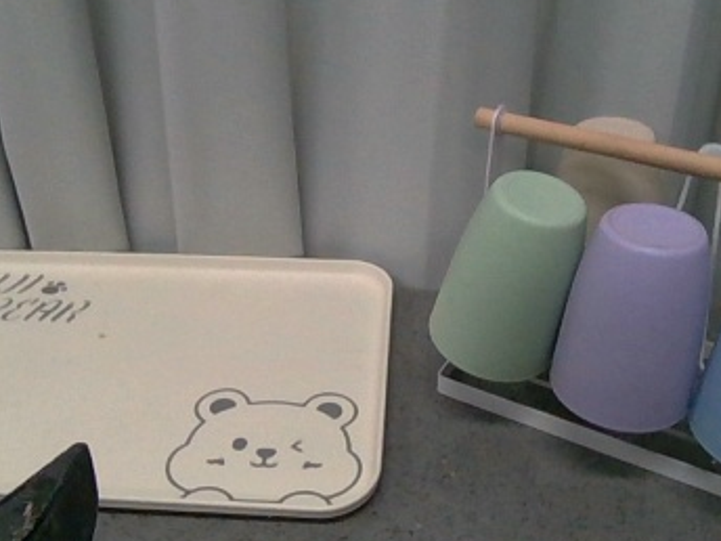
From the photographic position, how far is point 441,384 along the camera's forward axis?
0.554 m

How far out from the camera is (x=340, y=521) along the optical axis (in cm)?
46.3

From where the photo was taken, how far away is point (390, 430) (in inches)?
20.88

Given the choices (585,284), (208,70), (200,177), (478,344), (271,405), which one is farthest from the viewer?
(200,177)

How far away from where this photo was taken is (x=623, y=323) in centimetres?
41.9

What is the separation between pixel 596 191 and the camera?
1.722ft

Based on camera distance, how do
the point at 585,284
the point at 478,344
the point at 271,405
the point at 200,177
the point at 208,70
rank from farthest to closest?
the point at 200,177
the point at 208,70
the point at 271,405
the point at 478,344
the point at 585,284

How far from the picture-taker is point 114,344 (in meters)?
0.603

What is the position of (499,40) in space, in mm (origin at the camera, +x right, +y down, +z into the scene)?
(96, -159, 579)

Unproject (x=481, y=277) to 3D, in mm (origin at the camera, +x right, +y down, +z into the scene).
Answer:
(67, 4, 463)

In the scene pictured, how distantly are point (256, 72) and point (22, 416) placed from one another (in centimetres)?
28.3

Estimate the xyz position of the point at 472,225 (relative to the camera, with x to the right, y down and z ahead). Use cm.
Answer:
(6.3, -2.5, 47.0)

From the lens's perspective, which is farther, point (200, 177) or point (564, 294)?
point (200, 177)

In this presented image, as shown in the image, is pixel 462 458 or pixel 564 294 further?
pixel 462 458

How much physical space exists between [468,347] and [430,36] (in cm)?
22.1

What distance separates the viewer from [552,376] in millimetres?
472

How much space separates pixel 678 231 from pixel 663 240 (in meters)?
0.013

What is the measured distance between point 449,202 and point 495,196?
0.178m

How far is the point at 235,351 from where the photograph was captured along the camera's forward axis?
1.964 feet

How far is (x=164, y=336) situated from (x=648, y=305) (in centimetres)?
35.2

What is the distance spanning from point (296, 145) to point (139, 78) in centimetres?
12.7

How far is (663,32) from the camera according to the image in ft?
1.847
